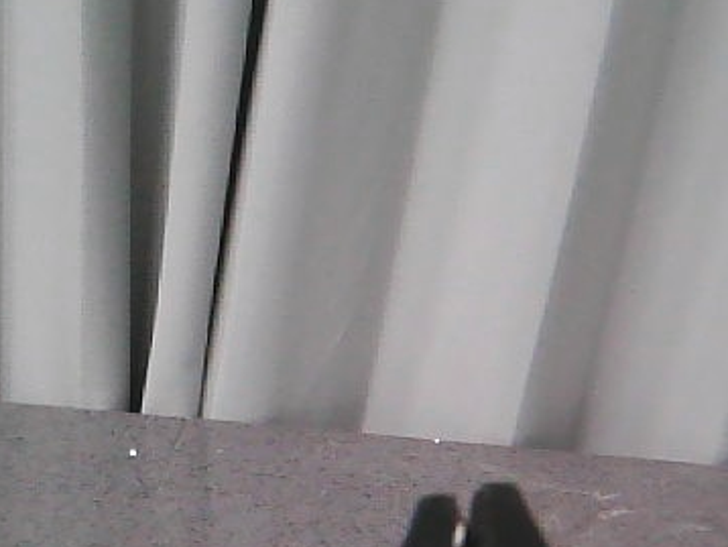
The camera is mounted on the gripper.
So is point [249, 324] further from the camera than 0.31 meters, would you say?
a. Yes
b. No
a
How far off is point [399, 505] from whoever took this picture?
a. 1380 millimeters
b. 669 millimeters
b
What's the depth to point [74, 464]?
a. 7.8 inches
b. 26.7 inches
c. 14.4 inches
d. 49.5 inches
b
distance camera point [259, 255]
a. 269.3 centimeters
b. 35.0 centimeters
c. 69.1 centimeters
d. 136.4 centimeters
c
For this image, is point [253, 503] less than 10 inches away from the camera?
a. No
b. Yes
a
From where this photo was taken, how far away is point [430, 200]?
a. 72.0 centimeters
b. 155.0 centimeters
a
